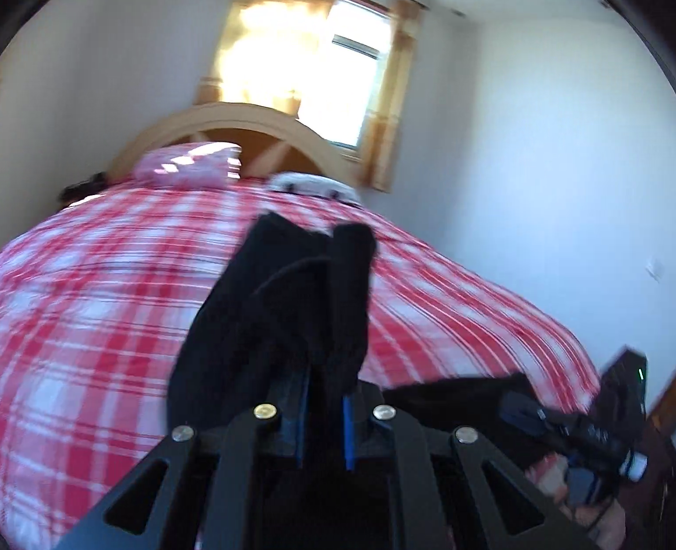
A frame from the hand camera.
> Depth of the arched wooden headboard at (228,123) from the viewer? Measure in cm.
144.8
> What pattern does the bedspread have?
It has a red and white plaid pattern of crossing stripes.
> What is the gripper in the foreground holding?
Black fabric
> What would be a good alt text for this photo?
A gripper lifts a dark piece of cloth in front of a neatly covered bed in a bedroom with a curtained window.
